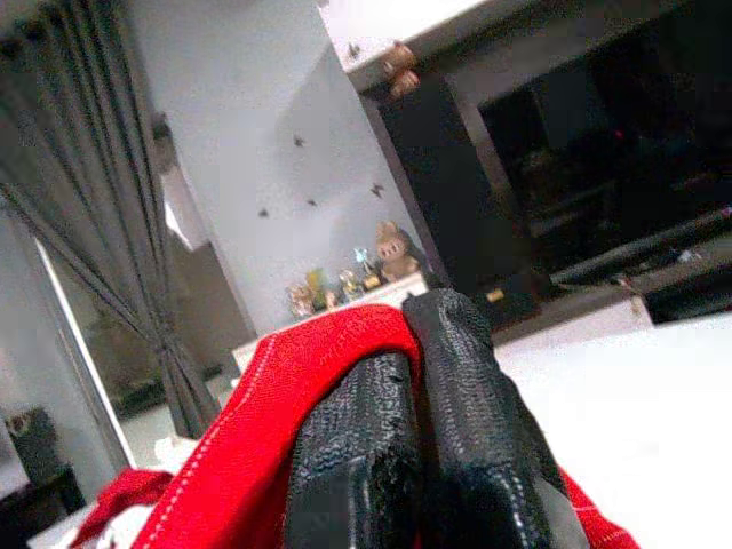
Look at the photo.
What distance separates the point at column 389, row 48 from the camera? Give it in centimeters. 131.6
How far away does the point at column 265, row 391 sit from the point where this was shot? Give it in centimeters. 6.8
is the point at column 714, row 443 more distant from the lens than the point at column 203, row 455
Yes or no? yes
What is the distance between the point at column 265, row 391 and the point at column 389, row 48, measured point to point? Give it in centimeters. 141.0
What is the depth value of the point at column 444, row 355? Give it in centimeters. 7.1
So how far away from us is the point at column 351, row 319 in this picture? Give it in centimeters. 7.6
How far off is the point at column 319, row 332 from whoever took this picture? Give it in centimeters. 7.5
